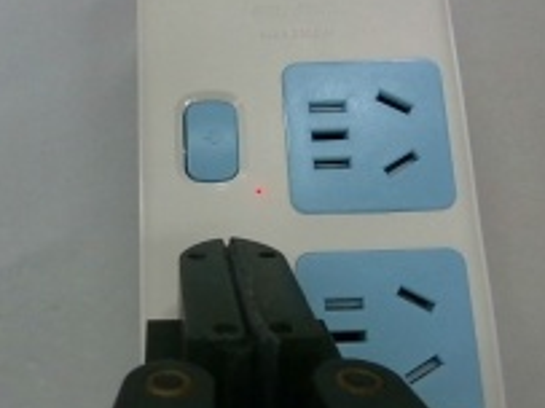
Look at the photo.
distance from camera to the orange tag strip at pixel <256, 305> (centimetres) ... no orange tag strip in this image
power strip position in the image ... <307, 6>
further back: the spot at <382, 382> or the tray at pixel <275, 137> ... not in frame
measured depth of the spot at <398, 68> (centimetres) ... 13.8
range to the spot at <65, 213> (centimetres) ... 14.8
